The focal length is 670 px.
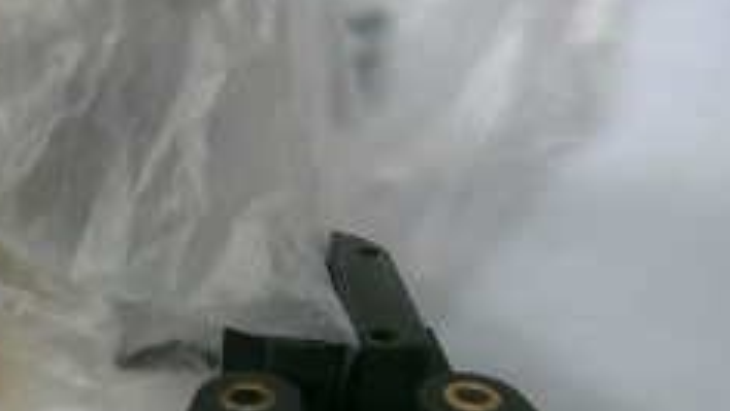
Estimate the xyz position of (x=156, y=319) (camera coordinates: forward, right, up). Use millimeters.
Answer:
(117, -38, -21)

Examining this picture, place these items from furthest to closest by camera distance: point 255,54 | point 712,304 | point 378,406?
1. point 255,54
2. point 712,304
3. point 378,406

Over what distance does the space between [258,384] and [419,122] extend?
69 millimetres

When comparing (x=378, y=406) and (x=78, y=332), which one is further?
(x=78, y=332)

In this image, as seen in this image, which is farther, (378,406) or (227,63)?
(227,63)

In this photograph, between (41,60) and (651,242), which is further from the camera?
(41,60)

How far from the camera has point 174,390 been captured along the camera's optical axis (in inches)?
4.52

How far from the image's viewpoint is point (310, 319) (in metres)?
0.090

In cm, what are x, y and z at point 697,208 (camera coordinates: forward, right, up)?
(11.6, 5.2, -0.1)

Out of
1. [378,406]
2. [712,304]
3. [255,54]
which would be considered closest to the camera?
[378,406]

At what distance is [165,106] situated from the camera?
130 millimetres

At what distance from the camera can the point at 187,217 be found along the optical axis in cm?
12.0

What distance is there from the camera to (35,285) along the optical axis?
12.7 centimetres

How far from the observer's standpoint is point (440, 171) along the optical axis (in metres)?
0.122

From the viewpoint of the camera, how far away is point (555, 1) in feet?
0.398

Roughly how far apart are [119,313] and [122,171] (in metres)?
0.028

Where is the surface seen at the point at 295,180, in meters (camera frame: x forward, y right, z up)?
(0.118, -0.012, 0.004)

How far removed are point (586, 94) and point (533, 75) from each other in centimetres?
1.2

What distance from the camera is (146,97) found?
13.2cm

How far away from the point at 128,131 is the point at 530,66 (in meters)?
0.075

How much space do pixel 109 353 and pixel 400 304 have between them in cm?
6.2

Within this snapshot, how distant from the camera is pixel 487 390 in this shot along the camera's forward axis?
0.247ft
